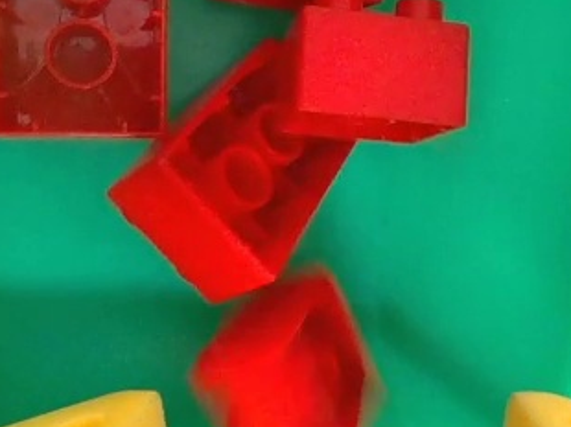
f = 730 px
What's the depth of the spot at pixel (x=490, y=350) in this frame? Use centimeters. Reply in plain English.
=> Approximately 13.3 cm.
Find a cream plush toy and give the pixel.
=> I can't see the cream plush toy here.
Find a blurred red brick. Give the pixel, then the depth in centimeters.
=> (x=284, y=389), 13.1 cm
